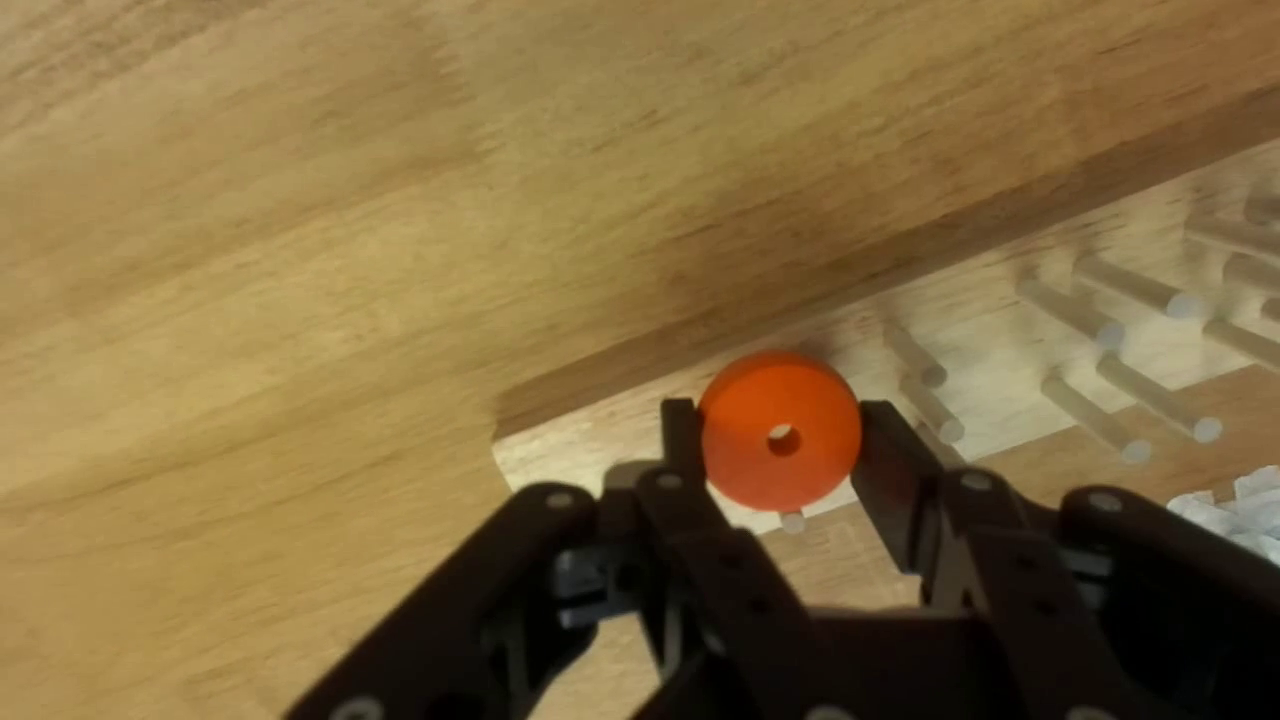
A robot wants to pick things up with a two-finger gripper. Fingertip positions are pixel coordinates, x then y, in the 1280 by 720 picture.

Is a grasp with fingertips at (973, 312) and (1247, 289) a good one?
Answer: Yes

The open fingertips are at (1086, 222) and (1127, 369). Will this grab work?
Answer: No

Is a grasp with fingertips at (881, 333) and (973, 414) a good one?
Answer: Yes

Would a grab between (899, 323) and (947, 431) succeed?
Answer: Yes

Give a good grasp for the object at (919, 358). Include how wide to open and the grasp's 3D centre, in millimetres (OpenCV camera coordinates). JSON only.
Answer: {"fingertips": [[843, 371], [1001, 395]], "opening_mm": 42, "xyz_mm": [70, 5, 184]}

